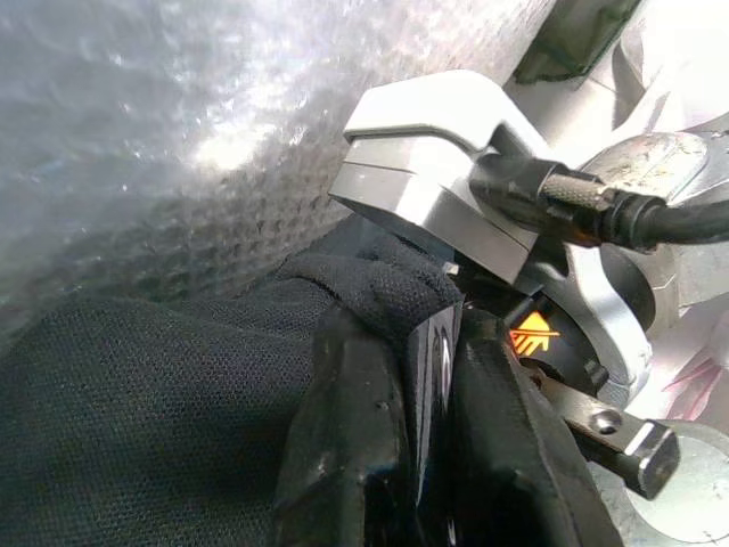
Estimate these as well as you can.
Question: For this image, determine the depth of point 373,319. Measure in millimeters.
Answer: 75 mm

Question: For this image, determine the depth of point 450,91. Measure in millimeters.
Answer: 84 mm

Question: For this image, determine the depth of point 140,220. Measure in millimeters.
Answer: 96 mm

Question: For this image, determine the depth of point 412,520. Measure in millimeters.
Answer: 61 mm

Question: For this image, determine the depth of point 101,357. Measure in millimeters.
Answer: 88 mm

